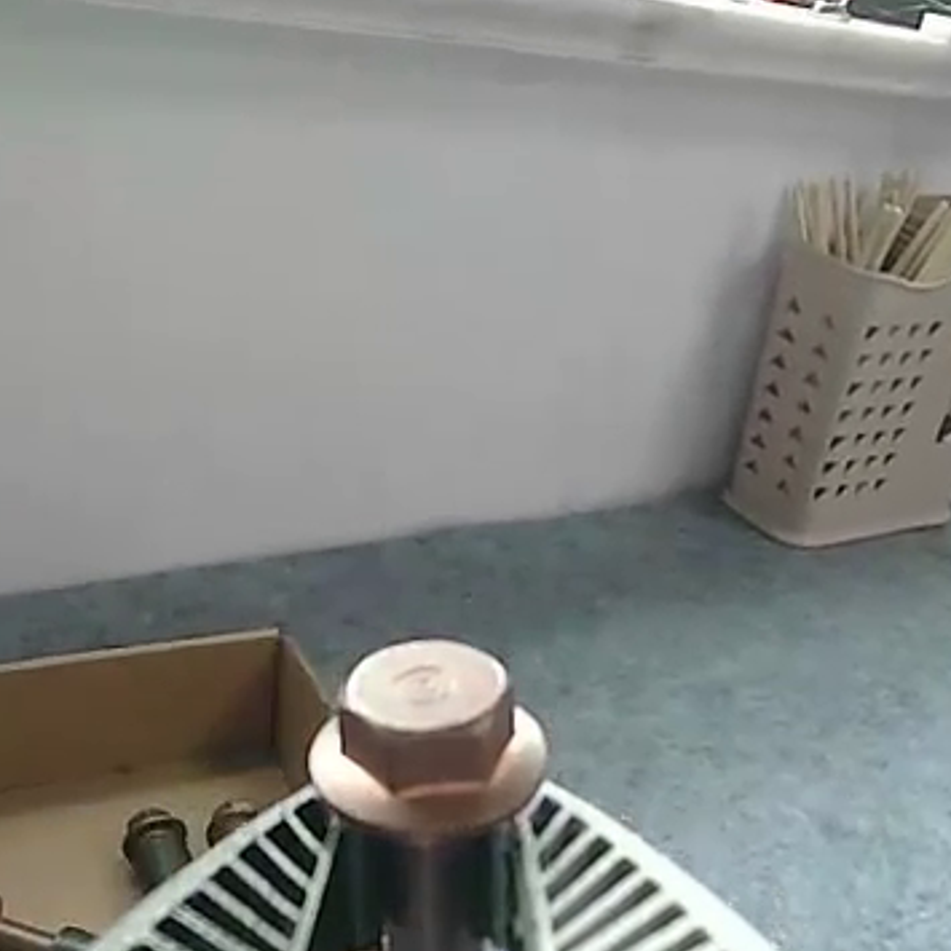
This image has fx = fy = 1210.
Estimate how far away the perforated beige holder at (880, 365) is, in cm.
68.7
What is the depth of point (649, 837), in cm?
44.7
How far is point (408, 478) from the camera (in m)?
0.607
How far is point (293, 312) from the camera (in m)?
0.527
